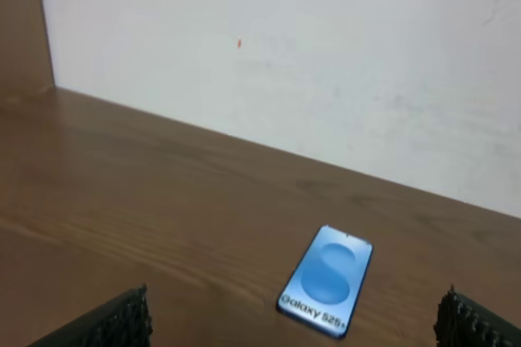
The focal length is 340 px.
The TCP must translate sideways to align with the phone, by two centimetres right.
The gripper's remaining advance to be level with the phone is twenty-one centimetres.
